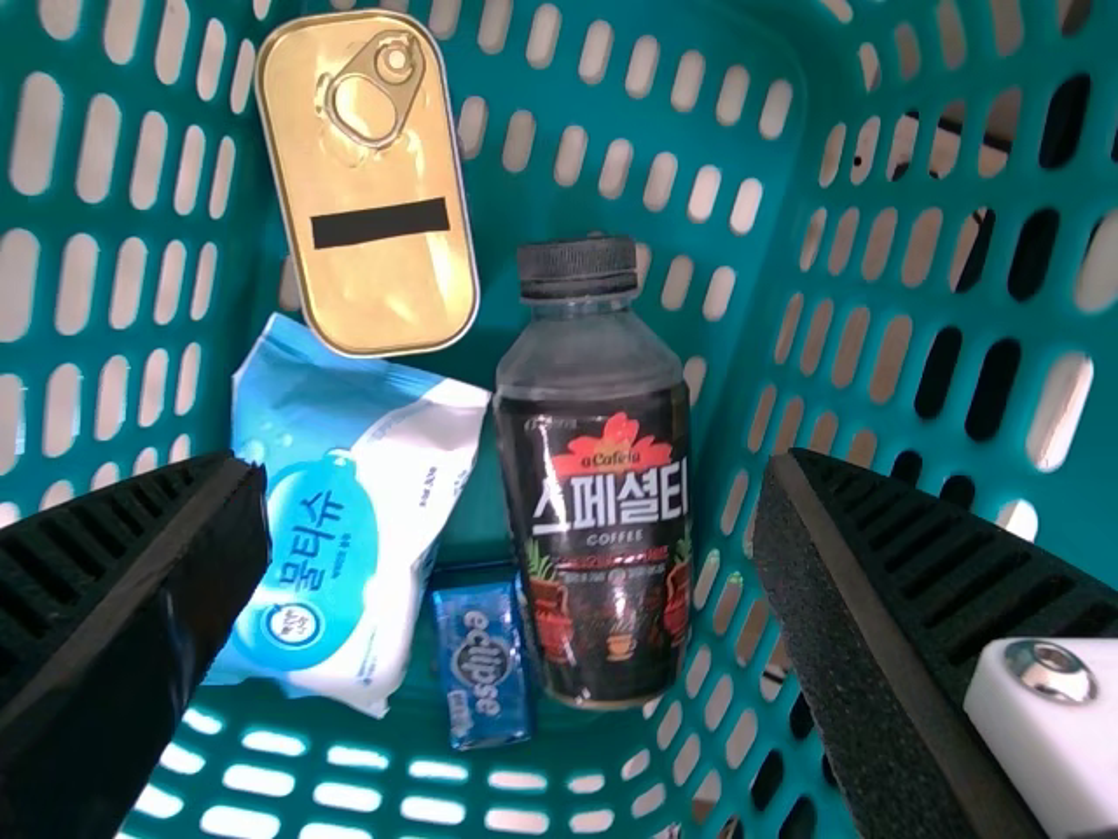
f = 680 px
Input: Which half of the picture would contain the blue-and-white soft plastic wipes packet located at (367, 441), right or left, after a flip that keeps the top and bottom edges where they are?
Output: right
Input: If a robot mixed up left and right and fetched what it thought was the left one of the blue-and-white soft plastic wipes packet located at (367, 441) and the black cap located at (572, 270) in this image, which would it bring, the blue-and-white soft plastic wipes packet located at (367, 441) or the black cap located at (572, 270)?
Output: the black cap
Input: Suppose the image is mirrored across its vertical midline. Is the teal basket located at (762, 138) then right or left of centre?
Output: left
